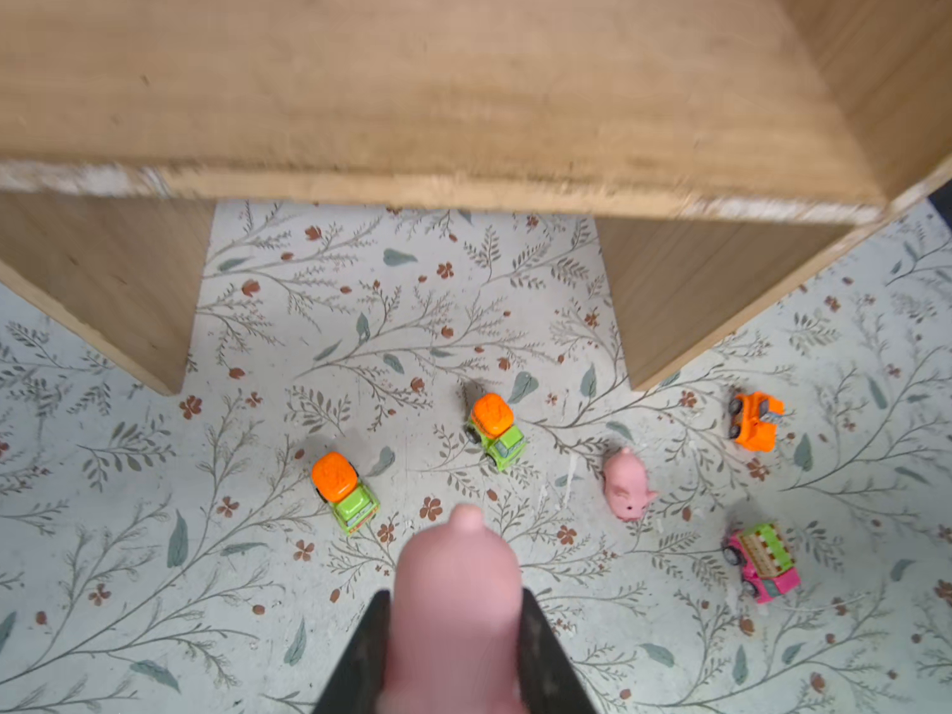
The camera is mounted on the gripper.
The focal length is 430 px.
Quick check: width of the pink pig at (625, 477)? Reply in plain English.

About 3.4 centimeters across.

The orange car at (756, 409) or the pink car at (756, 549): which one is nearer the camera? Reply in plain English.

Pretty sure it's the pink car.

From where this photo was taken, how far away is the pink pig at (625, 477)? Reply in plain English.

About 32.0 centimeters.

